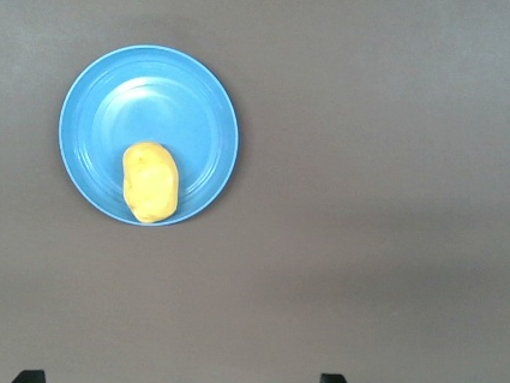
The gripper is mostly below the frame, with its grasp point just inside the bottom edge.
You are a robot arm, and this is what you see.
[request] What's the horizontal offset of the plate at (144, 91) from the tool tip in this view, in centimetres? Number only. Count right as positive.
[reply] -6.8
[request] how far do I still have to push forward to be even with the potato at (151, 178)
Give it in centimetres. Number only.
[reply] 34.1
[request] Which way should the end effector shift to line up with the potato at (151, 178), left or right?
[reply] left
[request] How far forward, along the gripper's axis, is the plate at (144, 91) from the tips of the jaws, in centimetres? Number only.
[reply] 38.3
